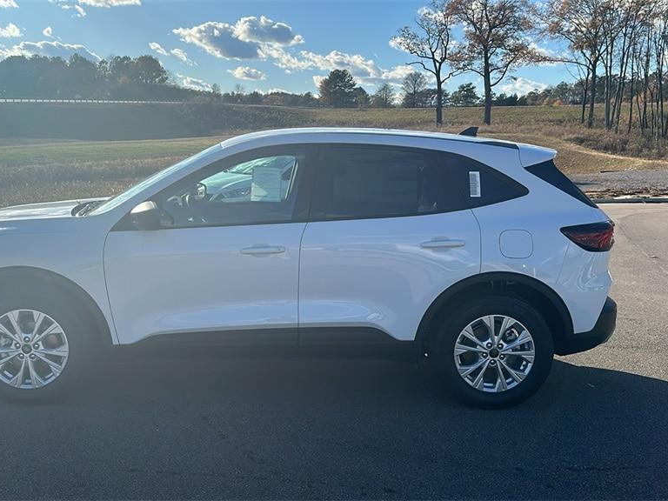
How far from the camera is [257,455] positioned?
10.9 feet

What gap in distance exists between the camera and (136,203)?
12.1 ft

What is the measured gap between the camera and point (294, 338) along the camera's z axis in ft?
12.3

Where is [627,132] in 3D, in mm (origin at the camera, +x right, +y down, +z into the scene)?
(20546, -8274, 43616)

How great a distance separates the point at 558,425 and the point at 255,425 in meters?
1.86

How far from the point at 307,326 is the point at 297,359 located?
395 mm

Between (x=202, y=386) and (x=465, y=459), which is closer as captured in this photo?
(x=465, y=459)

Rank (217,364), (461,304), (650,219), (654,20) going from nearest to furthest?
(461,304) → (217,364) → (650,219) → (654,20)

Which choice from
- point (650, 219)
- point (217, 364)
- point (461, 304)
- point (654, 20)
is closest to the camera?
point (461, 304)

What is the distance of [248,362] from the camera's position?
15.2ft

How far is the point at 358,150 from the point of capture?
12.9 ft

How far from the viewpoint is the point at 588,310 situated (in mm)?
3965

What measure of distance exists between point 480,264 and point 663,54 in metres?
50.1

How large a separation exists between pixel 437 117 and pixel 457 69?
4706mm

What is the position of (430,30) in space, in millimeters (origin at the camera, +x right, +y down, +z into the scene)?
(7766, -17914, 49520)

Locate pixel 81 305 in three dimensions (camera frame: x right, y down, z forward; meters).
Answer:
(-1.56, 0.34, 3.64)

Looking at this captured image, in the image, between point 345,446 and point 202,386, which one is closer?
point 345,446

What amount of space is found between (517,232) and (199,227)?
1979 mm

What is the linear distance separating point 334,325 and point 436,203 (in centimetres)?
100

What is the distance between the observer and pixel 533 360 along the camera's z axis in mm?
3910

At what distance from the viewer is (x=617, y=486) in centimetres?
316

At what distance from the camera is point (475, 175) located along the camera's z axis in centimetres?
393
